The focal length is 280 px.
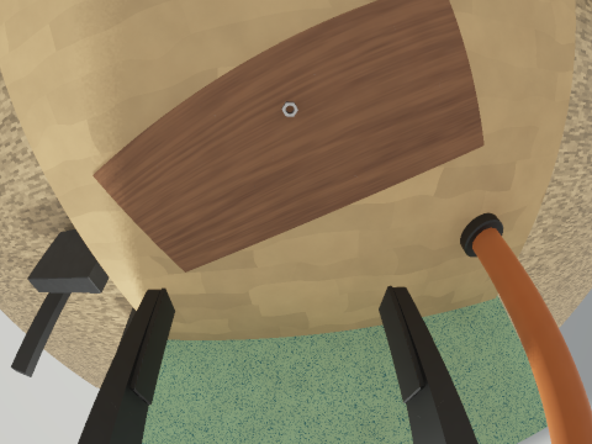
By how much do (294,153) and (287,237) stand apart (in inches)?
5.56

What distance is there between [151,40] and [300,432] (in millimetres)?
677

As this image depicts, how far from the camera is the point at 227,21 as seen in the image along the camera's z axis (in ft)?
0.80

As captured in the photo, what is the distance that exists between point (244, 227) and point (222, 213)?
40 mm

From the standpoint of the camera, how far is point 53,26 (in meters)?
0.20

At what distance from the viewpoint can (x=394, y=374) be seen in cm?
51.8

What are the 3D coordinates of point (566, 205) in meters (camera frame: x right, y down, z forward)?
(2.255, -0.134, 1.571)

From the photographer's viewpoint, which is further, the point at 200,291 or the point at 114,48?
the point at 200,291

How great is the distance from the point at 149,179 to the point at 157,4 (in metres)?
0.23

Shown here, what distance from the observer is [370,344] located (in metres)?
0.58

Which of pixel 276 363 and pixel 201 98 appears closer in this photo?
pixel 201 98

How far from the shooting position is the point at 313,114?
316 mm

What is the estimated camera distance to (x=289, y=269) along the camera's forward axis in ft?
1.58

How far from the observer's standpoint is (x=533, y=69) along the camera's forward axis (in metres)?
0.27

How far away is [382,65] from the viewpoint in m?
0.28

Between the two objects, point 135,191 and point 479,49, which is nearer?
point 479,49

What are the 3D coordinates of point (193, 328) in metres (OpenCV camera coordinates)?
(-0.240, 0.254, 0.601)

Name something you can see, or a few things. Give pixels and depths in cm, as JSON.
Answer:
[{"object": "nut", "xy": [290, 104], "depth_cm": 29.9}]
